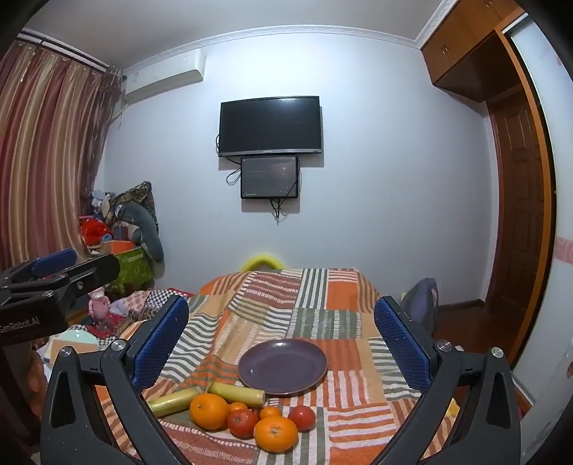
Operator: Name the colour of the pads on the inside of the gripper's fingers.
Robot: Dark blue
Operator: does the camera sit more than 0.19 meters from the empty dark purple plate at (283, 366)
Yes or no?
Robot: Yes.
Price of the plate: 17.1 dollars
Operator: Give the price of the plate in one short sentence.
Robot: The plate costs 17.1 dollars.
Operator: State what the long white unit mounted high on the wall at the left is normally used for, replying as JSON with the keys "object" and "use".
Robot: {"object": "air conditioner", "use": "cooling the air in a room"}
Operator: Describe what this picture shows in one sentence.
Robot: A gripper with two black fingers reaches over a bed with a striped patchwork cover, where a round plate lies near several round orange and red fruits, with two dark screens on the wall behind.
